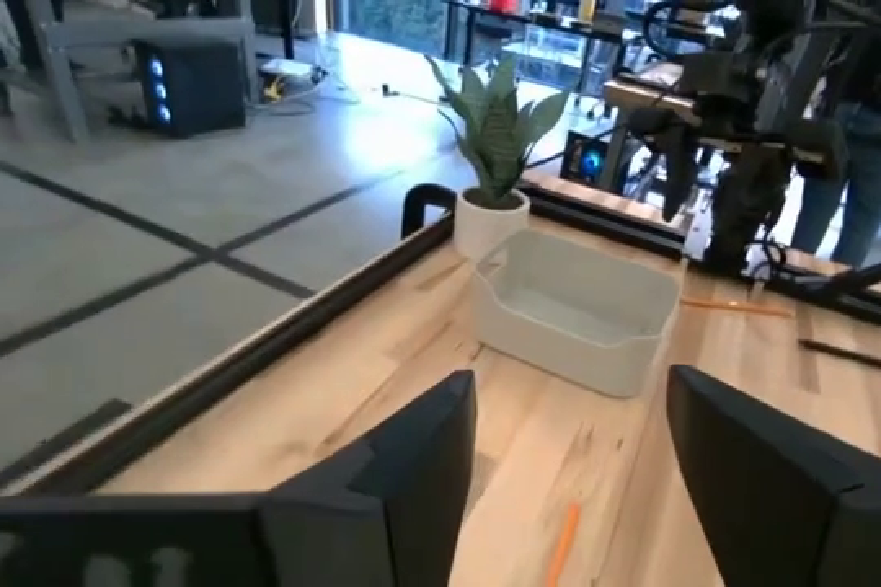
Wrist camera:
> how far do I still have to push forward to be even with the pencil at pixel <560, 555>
18.7 cm.
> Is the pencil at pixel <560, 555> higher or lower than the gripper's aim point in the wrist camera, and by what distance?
Down by 23.7 cm.
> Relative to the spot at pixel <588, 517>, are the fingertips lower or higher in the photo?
Higher.
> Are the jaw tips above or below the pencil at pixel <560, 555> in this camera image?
Above.
